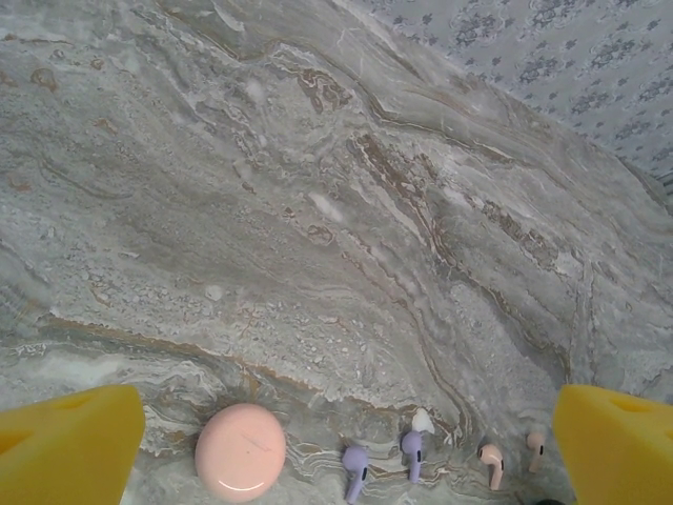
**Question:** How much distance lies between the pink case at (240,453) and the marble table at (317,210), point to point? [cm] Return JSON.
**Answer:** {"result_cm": 17.9}

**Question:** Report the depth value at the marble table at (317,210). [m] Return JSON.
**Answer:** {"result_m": 0.324}

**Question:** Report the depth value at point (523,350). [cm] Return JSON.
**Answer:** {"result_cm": 39.0}

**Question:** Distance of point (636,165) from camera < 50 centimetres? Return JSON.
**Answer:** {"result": false}

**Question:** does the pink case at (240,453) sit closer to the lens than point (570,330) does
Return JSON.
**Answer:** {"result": true}

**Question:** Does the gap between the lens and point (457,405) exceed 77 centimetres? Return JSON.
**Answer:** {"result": false}

